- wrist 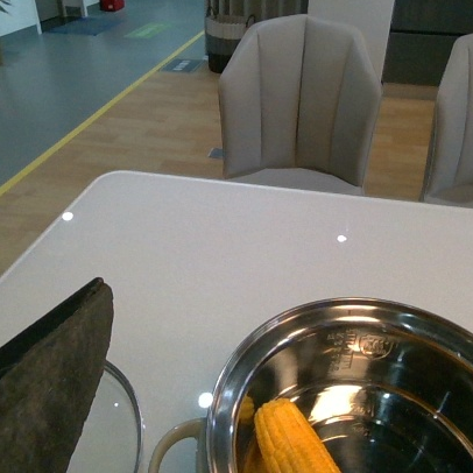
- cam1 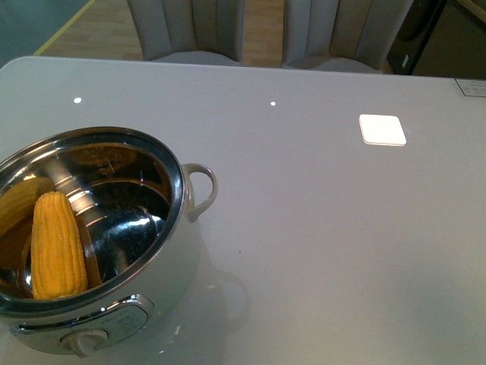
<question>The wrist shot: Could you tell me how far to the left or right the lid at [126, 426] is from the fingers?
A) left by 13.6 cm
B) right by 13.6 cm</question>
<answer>A)</answer>
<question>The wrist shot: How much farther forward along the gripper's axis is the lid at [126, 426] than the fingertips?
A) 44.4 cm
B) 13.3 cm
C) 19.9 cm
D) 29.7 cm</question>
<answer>C)</answer>
